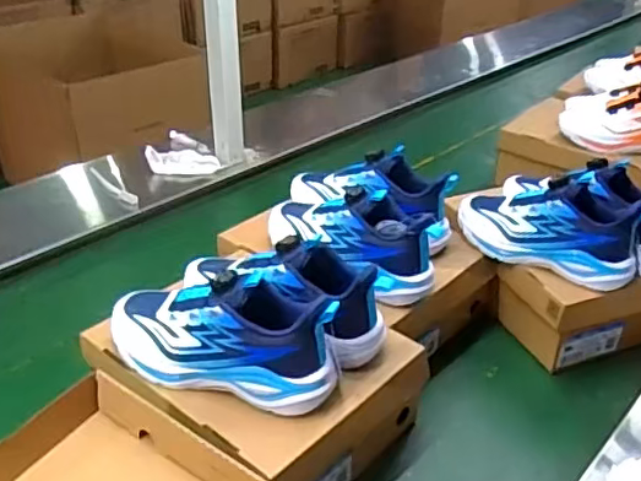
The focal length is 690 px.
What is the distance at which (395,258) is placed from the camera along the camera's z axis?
31.74 inches

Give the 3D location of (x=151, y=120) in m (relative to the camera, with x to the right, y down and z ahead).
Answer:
(-0.583, -0.414, 2.430)

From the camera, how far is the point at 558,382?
2.953 ft

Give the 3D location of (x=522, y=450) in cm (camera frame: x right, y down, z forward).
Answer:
(23.6, 24.5, 79.4)

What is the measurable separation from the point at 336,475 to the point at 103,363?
27.4 cm

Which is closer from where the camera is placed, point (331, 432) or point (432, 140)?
point (331, 432)

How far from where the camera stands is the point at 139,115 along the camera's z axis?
93.22 inches

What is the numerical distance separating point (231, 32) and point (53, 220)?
0.459 metres

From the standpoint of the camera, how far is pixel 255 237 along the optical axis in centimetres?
93.7

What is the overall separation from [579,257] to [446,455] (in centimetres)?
30.0

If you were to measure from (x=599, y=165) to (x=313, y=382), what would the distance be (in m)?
0.531

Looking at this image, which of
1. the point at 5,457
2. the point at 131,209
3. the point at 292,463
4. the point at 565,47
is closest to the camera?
the point at 5,457

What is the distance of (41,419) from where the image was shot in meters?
0.595

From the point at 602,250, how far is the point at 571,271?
46 millimetres

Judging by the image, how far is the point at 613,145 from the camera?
1233mm

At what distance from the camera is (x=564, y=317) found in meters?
0.854

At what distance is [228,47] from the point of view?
124.0cm

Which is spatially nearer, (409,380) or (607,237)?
(409,380)

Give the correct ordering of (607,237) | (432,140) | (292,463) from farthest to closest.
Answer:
1. (432,140)
2. (607,237)
3. (292,463)

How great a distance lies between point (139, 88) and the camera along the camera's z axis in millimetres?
2359

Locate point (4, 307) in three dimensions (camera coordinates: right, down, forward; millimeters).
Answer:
(-440, 93, 993)

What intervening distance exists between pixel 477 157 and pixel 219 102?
0.575 m
